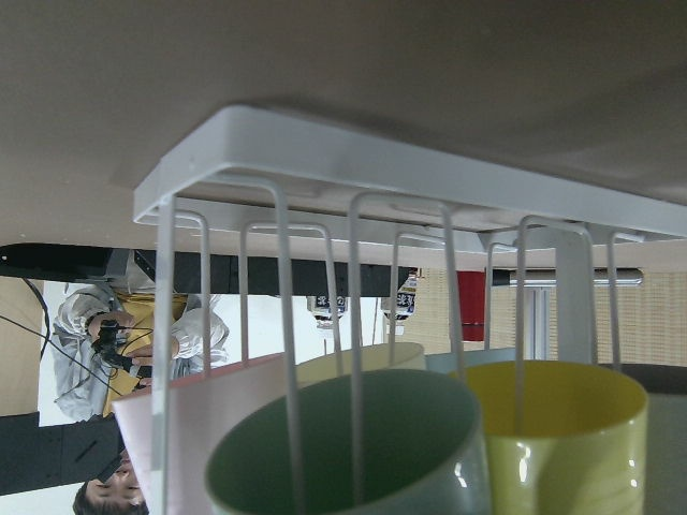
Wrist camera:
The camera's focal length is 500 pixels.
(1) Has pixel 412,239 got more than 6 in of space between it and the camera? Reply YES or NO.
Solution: YES.
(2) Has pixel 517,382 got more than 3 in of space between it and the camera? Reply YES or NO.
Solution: YES.
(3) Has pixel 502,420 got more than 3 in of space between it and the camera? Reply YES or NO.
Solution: YES.
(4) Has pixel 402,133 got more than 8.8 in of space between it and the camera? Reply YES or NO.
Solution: NO.
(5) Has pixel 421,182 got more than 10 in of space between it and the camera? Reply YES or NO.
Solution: NO.
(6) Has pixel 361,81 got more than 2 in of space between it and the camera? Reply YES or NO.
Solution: YES.
